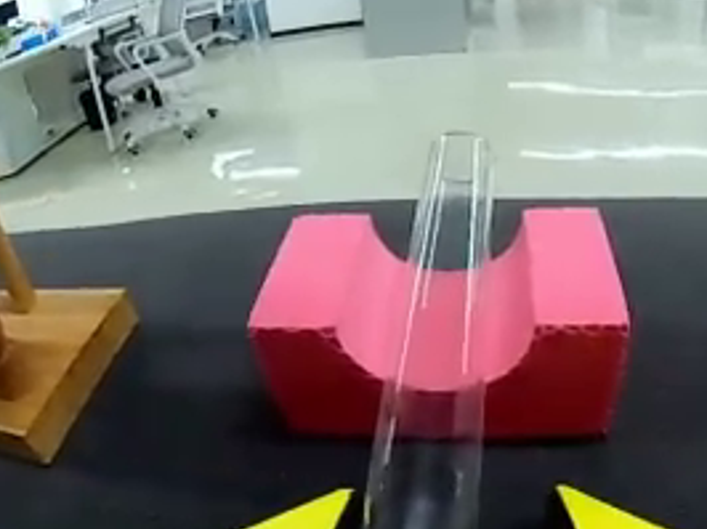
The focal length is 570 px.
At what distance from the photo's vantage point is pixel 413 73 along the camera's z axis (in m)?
3.269

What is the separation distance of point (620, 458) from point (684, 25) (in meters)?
4.827

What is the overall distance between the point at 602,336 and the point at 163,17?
3.379m

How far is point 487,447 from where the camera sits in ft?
0.408

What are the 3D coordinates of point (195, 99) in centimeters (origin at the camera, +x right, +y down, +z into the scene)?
(-106.0, -106.1, 346.9)

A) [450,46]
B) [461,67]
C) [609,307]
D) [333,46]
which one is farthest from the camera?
[333,46]

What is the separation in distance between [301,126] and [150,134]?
102.8 centimetres

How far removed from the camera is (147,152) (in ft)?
9.484

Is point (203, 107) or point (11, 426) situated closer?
point (11, 426)

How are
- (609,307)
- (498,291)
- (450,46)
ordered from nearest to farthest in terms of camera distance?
(609,307)
(498,291)
(450,46)

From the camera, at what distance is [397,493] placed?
9.3 centimetres

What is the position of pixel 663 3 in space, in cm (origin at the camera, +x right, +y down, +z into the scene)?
(281.1, -257.4, 436.1)

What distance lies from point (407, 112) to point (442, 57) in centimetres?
106.6

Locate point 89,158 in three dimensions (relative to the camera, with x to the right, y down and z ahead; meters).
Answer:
(-1.612, -0.636, 3.079)

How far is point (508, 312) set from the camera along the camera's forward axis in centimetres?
11.9

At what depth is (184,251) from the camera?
9.02 inches

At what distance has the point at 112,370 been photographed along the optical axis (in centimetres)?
17.3

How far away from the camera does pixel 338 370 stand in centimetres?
12.0

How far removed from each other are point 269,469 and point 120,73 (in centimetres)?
345.9

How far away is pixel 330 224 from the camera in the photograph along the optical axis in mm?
142

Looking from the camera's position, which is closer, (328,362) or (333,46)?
(328,362)

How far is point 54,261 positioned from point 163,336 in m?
0.108

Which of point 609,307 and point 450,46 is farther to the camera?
point 450,46
